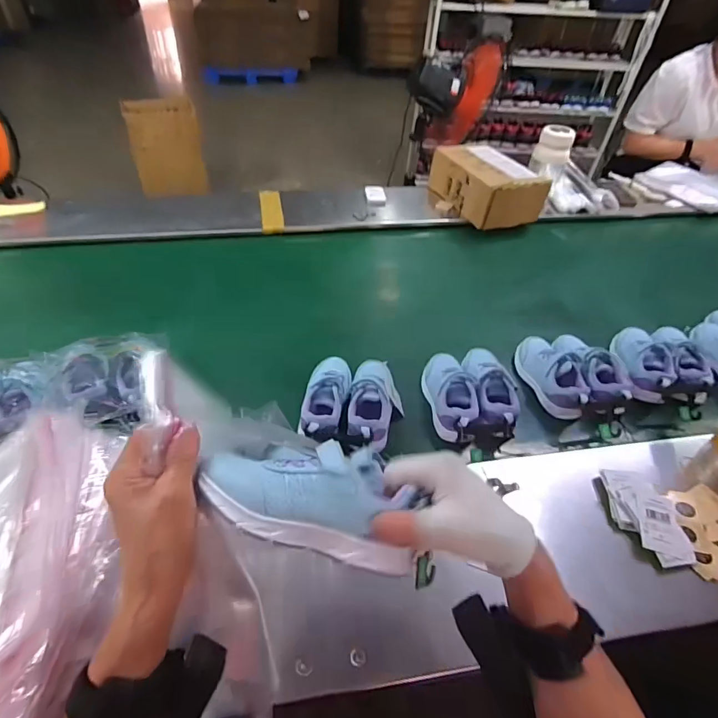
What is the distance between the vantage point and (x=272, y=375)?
1216 mm

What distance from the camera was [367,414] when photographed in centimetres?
69.3

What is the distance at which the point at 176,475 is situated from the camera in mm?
308

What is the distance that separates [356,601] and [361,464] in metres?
0.30

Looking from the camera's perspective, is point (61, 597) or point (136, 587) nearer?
point (136, 587)

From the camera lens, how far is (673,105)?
4.998 feet

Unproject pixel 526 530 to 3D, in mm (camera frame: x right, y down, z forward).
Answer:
(128, 132, 341)

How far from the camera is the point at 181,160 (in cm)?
234.3

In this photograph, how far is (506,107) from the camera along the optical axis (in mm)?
2459

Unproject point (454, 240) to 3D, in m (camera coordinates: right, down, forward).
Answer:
(0.255, -0.324, 1.170)

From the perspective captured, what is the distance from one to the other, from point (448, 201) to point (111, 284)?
0.98 metres

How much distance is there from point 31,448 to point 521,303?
1009 millimetres

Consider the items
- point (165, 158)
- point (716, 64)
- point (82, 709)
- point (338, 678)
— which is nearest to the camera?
point (82, 709)

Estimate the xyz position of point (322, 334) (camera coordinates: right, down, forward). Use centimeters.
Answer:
(-10.7, -7.2, 120.6)

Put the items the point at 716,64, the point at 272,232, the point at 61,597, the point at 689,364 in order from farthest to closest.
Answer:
the point at 716,64 → the point at 272,232 → the point at 689,364 → the point at 61,597

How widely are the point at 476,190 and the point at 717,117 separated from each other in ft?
3.63

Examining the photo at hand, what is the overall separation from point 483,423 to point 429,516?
1.360 ft

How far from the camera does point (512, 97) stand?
2.44 metres

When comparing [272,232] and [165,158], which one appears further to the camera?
[165,158]

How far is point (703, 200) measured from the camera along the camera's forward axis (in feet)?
4.49

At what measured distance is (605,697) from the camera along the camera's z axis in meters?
0.32

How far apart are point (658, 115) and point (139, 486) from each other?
197.0cm

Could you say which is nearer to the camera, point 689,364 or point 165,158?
point 689,364
